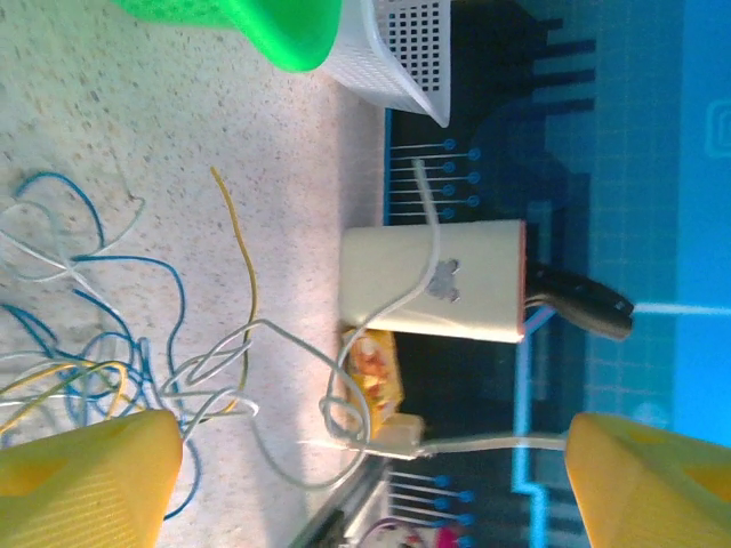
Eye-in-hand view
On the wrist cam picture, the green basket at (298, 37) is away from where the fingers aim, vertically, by 7.8 centimetres up.
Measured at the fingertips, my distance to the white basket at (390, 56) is 29.7 centimetres.
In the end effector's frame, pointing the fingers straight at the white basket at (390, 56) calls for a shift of 1.1 centimetres right and 6.7 centimetres up.
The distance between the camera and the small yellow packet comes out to 51.9 centimetres.
